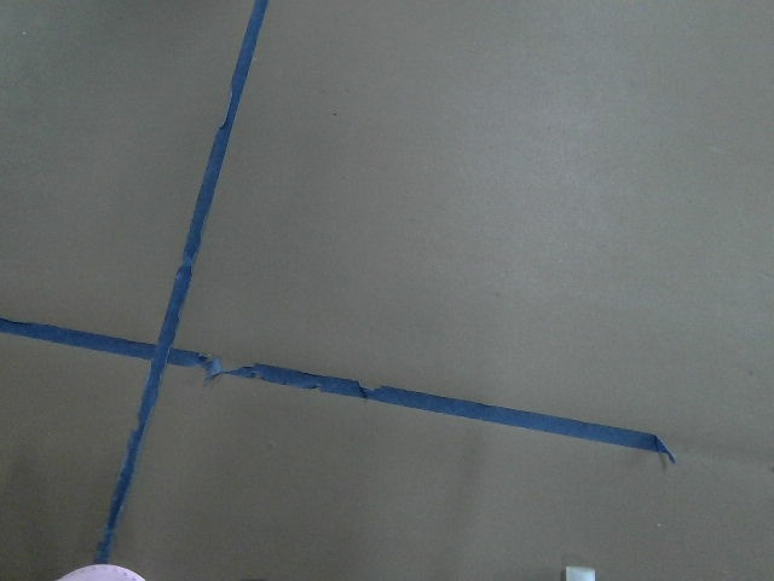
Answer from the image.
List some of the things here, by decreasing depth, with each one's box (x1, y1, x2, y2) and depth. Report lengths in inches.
blue tape: [96, 0, 267, 563], 14.0 in
blue tape: [0, 318, 676, 464], 13.5 in

